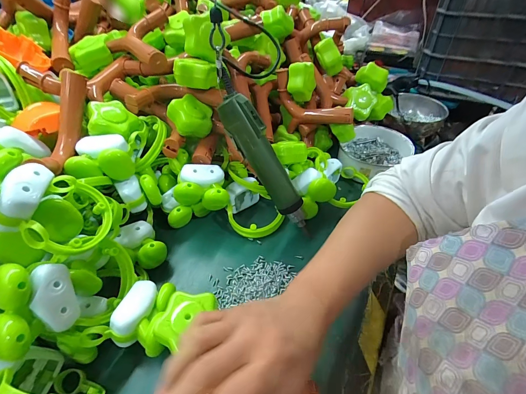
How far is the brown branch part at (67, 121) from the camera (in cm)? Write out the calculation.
Opposite edges: (81, 75), (47, 167)
Actual size across the line of sight: about 13.2 cm
Size in pixels = sqrt((81 - 47)^2 + (167 - 75)^2) = 98 px
Focal length: about 280 px
Depth = focal length * actual size / size in pixels = 280 * 13.2 / 98 = 37.7 cm
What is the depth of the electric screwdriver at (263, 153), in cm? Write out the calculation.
Opposite edges: (226, 95), (303, 224)
Actual size across the line of sight: about 22.9 cm
Size in pixels = sqrt((303 - 226)^2 + (224 - 95)^2) = 150 px
Depth = focal length * actual size / size in pixels = 280 * 22.9 / 150 = 42.7 cm
